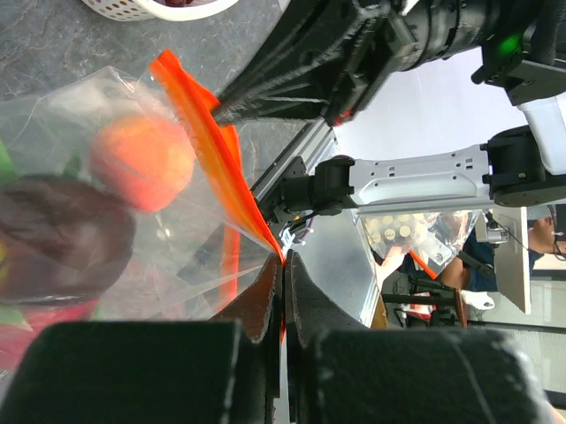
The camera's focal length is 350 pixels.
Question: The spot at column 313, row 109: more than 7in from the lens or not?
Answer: Yes.

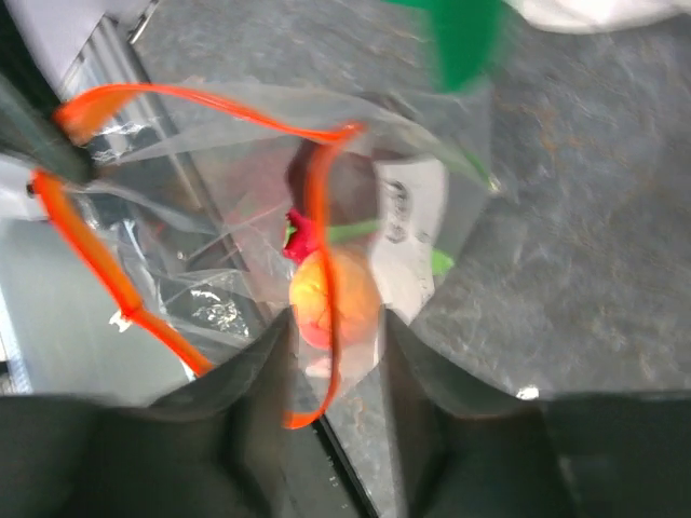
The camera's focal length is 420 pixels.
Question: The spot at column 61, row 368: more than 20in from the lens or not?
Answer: Yes.

